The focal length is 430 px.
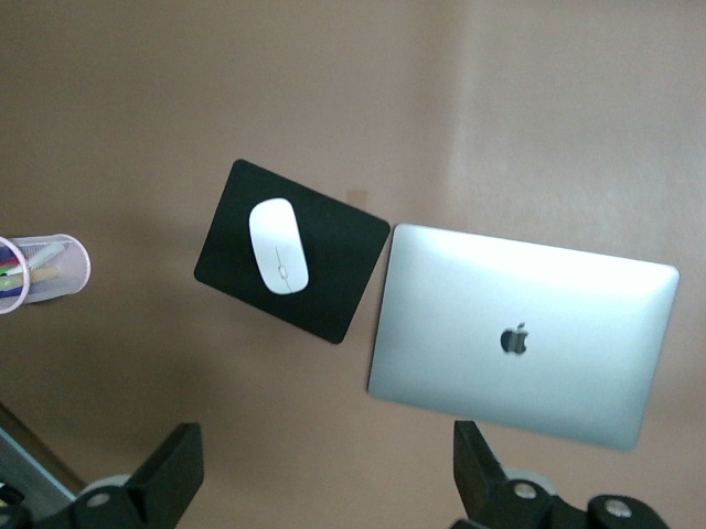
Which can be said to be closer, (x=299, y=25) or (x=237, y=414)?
(x=299, y=25)

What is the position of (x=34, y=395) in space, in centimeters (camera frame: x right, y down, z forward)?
(-46.0, 18.0, 60.6)

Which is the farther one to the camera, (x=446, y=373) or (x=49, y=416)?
(x=49, y=416)

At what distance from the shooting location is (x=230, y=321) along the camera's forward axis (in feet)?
1.78

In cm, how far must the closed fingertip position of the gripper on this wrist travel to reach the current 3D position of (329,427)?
39.6

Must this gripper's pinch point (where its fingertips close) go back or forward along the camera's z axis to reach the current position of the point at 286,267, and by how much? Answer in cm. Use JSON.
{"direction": "forward", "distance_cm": 33.4}

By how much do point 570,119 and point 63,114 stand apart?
61.4 centimetres

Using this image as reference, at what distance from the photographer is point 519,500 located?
3.93 inches

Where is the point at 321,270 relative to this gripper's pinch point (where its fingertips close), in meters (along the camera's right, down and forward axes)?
(-0.032, -0.061, 0.349)

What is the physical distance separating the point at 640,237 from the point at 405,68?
0.31 metres

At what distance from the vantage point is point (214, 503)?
577 millimetres

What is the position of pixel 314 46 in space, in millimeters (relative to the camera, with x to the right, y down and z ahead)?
(-47, -254, 484)

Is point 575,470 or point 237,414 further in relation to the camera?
point 237,414

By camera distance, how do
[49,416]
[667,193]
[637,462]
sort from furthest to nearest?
[49,416] → [637,462] → [667,193]

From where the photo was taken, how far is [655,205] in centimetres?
44.5

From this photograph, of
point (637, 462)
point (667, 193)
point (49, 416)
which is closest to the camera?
point (667, 193)

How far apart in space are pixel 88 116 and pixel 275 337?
370 mm

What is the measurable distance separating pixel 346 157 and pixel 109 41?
333 millimetres

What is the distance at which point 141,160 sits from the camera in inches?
21.09

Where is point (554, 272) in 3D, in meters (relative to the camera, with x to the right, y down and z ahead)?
(0.215, 0.004, 0.464)

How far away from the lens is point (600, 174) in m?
0.45

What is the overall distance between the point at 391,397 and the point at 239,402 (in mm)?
198

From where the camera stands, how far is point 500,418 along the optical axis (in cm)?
49.1

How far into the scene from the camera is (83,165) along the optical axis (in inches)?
21.67

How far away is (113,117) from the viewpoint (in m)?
0.54

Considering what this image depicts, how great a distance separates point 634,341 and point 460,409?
7.98 inches

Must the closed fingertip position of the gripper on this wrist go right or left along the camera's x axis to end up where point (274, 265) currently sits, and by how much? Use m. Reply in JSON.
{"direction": "left", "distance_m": 0.086}
